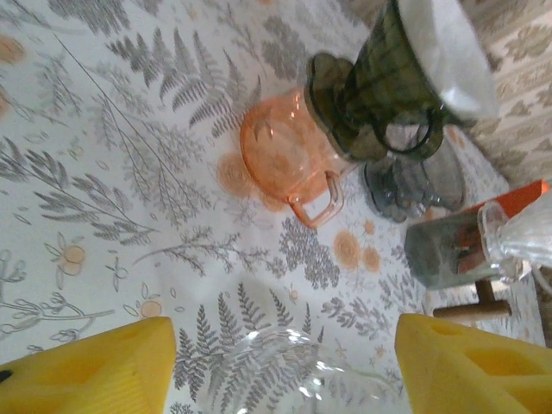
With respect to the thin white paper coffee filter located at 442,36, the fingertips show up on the left side of the frame.
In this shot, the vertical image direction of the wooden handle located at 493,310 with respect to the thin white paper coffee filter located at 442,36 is down.
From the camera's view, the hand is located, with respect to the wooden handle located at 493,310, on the left.
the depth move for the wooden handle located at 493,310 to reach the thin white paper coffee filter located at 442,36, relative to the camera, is closer
